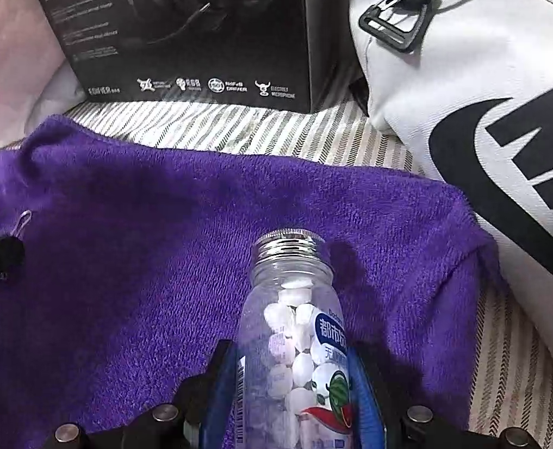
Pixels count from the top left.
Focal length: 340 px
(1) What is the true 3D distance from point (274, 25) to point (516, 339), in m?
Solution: 0.201 m
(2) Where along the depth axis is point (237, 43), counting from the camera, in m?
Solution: 0.180 m
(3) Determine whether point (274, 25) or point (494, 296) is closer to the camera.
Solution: Point (494, 296)
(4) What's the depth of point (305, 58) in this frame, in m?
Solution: 0.177 m
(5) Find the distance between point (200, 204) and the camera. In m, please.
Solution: 0.153 m
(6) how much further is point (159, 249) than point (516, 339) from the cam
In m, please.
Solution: 0.040 m
